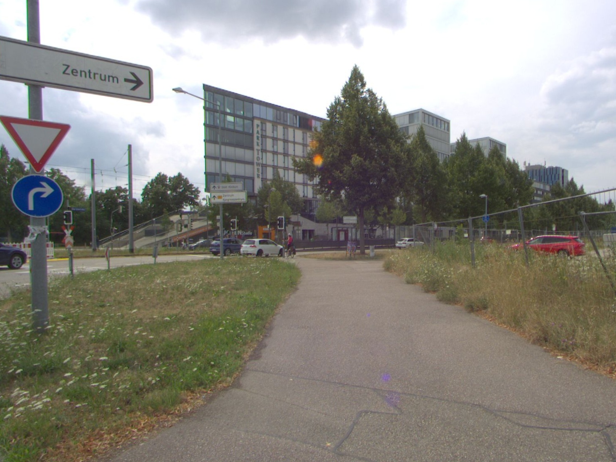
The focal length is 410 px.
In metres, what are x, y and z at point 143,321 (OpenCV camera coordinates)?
(-2.69, 1.44, 7.06)

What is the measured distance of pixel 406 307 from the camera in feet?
27.2

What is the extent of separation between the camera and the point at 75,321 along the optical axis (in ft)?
22.6

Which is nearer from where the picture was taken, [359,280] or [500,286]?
[500,286]

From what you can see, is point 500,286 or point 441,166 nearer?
point 500,286

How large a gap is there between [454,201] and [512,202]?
632 inches

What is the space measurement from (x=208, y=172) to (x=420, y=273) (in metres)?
71.8

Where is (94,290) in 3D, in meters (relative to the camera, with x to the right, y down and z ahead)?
(-4.82, 1.31, 9.85)

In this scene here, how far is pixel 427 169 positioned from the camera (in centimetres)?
3914

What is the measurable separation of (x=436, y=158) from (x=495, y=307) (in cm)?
3603

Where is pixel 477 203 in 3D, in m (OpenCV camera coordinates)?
(19.06, -2.96, 44.94)

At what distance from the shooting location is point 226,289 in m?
10.4

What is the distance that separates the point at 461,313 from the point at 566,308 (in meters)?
2.06

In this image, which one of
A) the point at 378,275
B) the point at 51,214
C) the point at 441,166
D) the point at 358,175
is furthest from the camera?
the point at 441,166

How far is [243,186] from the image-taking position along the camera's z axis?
26462 mm

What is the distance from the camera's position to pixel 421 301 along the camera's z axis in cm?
900

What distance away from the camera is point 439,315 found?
7309 millimetres

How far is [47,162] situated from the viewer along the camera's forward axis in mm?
6445

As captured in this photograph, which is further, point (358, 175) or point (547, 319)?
point (358, 175)

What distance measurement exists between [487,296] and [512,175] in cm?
5113

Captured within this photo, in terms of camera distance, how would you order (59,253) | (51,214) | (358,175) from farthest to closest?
(358,175) > (59,253) > (51,214)

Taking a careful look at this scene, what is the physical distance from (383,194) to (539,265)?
2710cm

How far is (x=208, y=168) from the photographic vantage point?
8007cm
